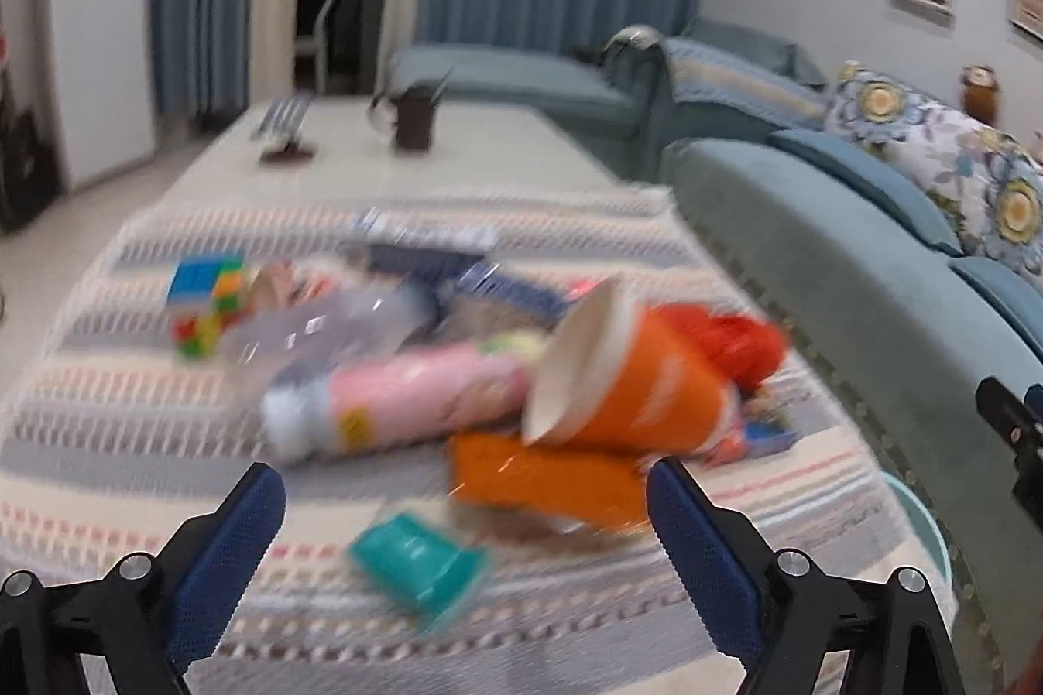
Sorting items by how far they are from the camera, farthest first, does the pink-labelled bottle at (417, 395) come after the dark mug?
Options: no | yes
yes
A scan reads the image's pixels row by row starting from the top. Which does it reach first, the dark mug or the pink-labelled bottle at (417, 395)?
Options: the dark mug | the pink-labelled bottle
the dark mug
A rope from the camera is just long enough to reach the pink-labelled bottle at (417, 395). Would it reach the dark mug too?
Options: yes | no
no
